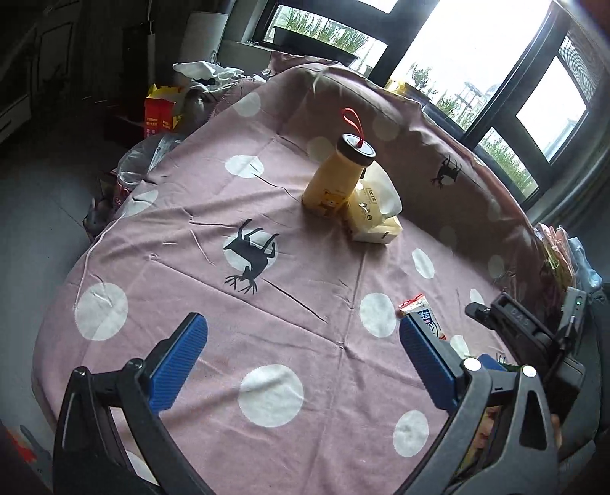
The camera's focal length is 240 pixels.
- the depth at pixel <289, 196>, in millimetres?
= 382
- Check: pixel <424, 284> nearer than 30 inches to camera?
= Yes.
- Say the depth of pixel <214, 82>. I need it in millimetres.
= 450
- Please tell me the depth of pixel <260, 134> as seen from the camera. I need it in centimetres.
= 43.9
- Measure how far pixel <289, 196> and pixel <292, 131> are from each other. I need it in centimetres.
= 19.2
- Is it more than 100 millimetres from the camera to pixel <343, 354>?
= Yes.
